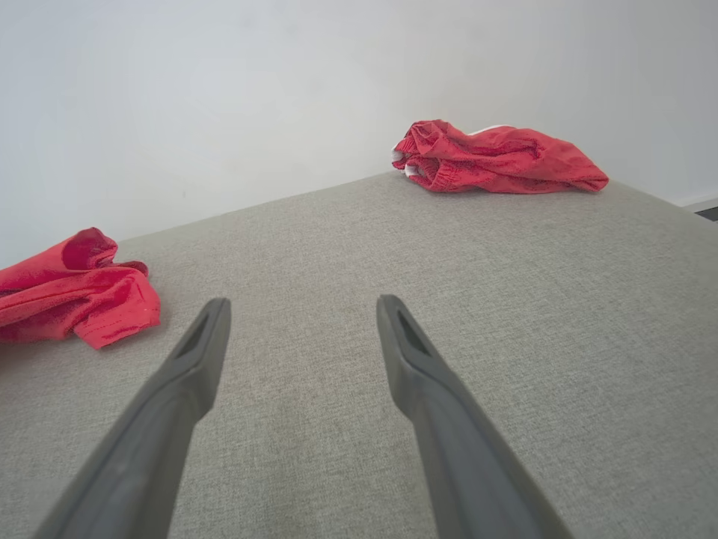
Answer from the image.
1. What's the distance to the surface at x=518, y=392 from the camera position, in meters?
about 0.183 m
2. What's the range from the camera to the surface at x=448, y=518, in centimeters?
about 6.3 cm
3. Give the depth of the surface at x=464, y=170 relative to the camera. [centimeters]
about 35.7 cm
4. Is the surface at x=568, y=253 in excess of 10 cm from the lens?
yes
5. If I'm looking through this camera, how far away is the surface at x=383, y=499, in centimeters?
about 14.9 cm
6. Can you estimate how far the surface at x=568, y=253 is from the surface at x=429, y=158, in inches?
about 6.7 in
